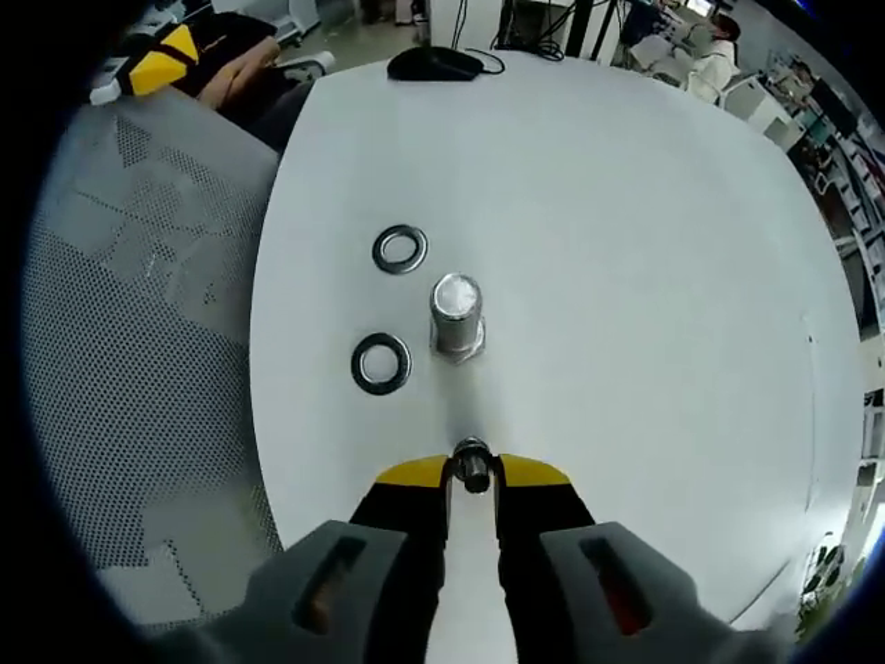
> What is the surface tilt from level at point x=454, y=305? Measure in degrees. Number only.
4
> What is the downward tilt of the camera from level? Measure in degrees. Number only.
75
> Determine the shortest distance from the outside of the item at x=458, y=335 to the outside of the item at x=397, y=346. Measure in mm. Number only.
16
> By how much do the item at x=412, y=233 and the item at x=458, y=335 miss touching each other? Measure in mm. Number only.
46
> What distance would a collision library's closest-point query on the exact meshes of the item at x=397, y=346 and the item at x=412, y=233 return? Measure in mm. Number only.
38
